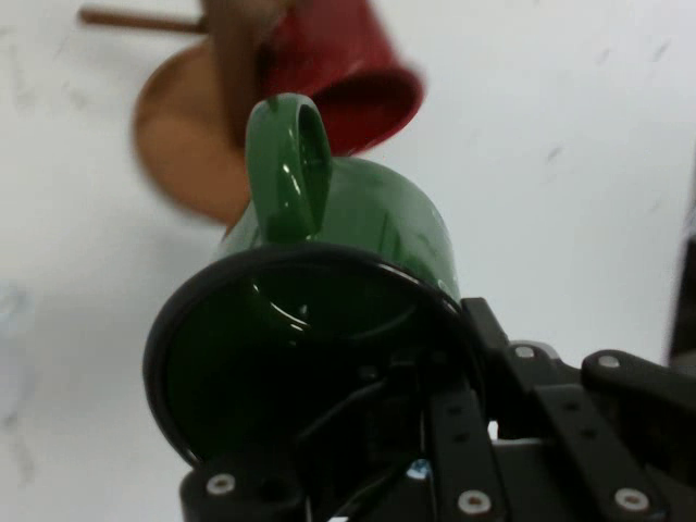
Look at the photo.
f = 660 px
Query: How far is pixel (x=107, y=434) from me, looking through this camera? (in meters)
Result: Depth: 0.405 m.
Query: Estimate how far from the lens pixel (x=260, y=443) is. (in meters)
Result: I'd say 0.124 m.
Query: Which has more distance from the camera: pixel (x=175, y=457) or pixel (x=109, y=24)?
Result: Looks like pixel (x=175, y=457).
